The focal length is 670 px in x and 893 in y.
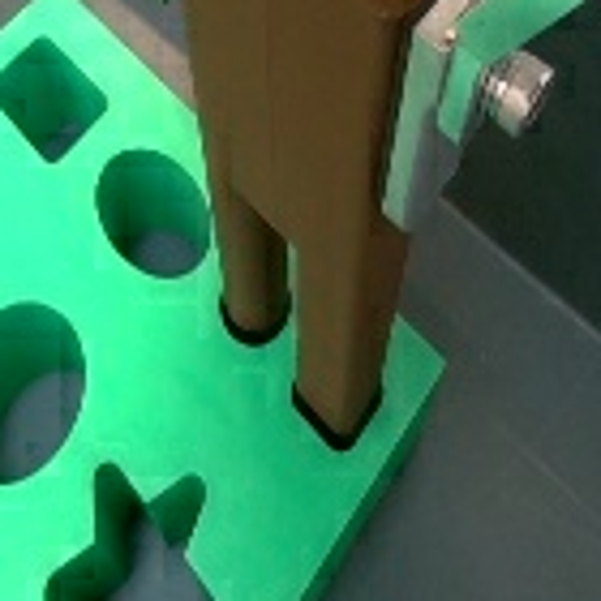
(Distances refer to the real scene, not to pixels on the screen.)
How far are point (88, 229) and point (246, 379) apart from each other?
81mm

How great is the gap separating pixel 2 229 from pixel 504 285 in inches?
8.67

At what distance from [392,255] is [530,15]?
75 millimetres

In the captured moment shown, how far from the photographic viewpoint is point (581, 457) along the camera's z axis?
28.7 centimetres

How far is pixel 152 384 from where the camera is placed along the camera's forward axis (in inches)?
9.54

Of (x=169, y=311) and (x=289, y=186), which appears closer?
(x=289, y=186)

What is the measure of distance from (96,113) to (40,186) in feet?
0.166

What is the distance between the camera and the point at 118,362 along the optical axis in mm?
245

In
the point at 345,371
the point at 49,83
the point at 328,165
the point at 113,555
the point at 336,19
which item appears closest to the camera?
the point at 336,19

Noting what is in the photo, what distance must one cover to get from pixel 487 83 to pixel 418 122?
0.046 feet

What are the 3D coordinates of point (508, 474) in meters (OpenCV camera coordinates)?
(0.084, 0.052, 0.284)

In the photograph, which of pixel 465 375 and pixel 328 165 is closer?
pixel 328 165

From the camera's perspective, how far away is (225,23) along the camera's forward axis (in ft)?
0.449

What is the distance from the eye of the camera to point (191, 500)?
9.66 inches

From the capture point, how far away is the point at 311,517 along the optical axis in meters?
0.228

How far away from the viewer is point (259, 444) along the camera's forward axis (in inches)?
9.27

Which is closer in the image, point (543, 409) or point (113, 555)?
point (113, 555)

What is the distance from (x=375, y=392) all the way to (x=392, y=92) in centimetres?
13.2

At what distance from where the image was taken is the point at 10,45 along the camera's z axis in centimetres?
30.1

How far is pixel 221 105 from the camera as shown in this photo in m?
0.159

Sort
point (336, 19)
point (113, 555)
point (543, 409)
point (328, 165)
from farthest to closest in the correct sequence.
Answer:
point (543, 409) → point (113, 555) → point (328, 165) → point (336, 19)

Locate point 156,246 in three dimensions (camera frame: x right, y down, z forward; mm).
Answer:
(-69, -19, 315)

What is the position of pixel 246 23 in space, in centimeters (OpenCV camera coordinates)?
(-1.1, -4.2, 13.1)
